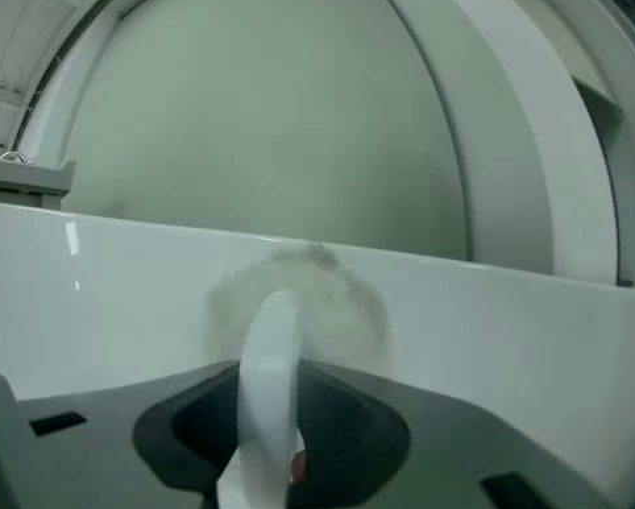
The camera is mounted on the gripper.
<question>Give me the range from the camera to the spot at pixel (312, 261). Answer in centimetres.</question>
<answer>13.2cm.</answer>
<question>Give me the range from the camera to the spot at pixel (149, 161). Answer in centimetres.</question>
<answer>35.0cm.</answer>
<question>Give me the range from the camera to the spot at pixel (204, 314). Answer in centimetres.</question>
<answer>11.9cm.</answer>
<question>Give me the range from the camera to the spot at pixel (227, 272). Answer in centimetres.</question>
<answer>12.5cm.</answer>
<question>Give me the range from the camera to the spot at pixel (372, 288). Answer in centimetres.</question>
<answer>13.8cm.</answer>
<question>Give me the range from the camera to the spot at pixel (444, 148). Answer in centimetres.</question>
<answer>32.5cm.</answer>
